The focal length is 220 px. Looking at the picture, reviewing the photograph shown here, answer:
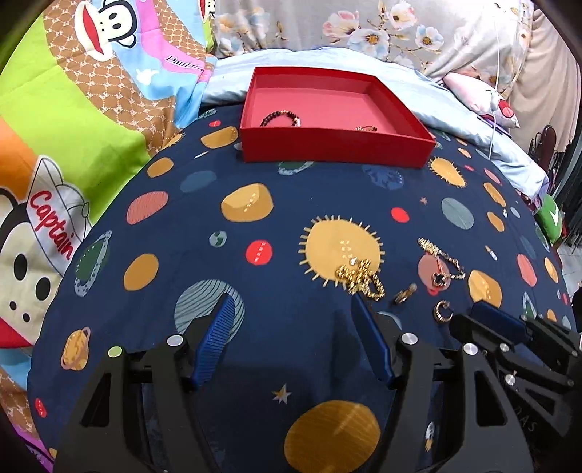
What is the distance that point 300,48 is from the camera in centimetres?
86.5

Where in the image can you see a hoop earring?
[441, 310]

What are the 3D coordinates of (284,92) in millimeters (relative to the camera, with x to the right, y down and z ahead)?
(-12, -272, 361)

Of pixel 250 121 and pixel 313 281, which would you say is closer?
pixel 313 281

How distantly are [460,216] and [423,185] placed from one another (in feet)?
0.201

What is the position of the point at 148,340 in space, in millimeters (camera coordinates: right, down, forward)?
(-95, 69, 114)

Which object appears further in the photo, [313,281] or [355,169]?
[355,169]

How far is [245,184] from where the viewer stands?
0.217 metres

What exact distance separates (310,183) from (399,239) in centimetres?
10.2

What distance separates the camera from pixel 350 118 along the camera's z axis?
320mm

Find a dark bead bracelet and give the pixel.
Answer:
(280, 118)

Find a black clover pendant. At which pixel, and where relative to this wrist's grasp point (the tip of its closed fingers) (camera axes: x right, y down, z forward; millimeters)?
(439, 279), offset (125, 1, 26)

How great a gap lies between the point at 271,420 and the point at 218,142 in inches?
12.23

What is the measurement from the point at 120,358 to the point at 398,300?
165 millimetres

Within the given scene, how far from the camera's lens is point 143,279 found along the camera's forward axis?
0.468 feet

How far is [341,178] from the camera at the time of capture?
22.9 cm

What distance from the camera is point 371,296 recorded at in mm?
148

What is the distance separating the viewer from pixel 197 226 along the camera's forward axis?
0.590ft

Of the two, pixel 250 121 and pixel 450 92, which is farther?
pixel 450 92

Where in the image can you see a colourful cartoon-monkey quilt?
[73, 108]

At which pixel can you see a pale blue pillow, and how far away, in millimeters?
[454, 106], 612 millimeters

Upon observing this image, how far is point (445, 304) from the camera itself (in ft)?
0.464

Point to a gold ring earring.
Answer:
[404,294]
